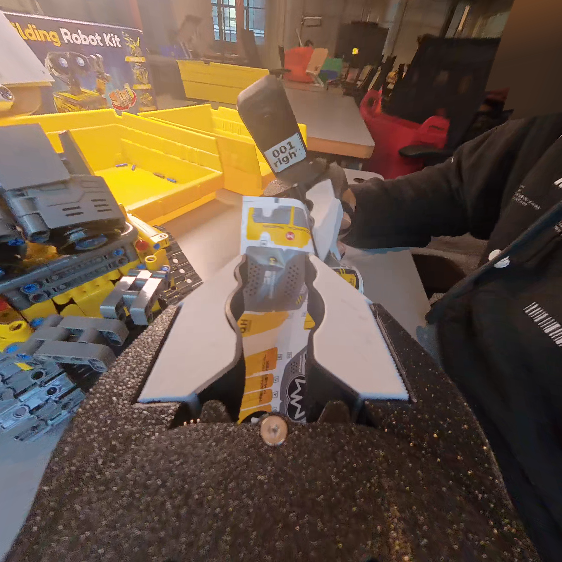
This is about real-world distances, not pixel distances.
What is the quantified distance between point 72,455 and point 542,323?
0.27 meters

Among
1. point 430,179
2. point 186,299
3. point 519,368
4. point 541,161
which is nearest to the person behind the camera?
point 186,299

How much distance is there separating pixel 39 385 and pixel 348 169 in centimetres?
70.7

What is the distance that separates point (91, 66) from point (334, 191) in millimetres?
614

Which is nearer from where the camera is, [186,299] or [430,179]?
[186,299]

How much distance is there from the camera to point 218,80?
82.7cm

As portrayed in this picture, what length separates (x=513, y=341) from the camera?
188 millimetres

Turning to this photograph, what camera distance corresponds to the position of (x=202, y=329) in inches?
3.26

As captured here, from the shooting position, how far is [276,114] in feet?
0.72

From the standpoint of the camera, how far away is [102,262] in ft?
0.52

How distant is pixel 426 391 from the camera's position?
0.210 feet

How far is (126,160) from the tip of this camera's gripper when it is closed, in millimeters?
573

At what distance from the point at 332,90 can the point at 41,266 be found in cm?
330.3

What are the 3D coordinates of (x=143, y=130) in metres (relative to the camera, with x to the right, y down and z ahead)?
(-0.271, -0.295, 0.464)

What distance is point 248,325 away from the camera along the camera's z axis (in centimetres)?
14.7

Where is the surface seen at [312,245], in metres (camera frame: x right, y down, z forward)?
(0.020, -0.023, 0.151)

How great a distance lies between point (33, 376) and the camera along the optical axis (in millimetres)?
152

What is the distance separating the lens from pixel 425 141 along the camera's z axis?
92.8cm

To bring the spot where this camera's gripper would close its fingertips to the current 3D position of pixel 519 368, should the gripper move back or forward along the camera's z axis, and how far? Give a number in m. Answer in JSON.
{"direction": "forward", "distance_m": 0.026}

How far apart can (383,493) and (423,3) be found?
6791 millimetres

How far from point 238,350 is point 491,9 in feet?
23.45

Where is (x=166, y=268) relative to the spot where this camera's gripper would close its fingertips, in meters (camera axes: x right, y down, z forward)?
(-0.082, 0.005, 0.017)

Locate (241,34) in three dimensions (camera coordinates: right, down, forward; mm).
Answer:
(-410, -2541, 2436)

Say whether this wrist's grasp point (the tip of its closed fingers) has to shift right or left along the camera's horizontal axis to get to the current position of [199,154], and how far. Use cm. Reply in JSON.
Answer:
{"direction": "left", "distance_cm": 14.6}

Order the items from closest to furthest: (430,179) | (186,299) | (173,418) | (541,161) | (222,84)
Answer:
(173,418) → (186,299) → (541,161) → (430,179) → (222,84)

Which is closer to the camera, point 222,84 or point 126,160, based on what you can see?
point 126,160
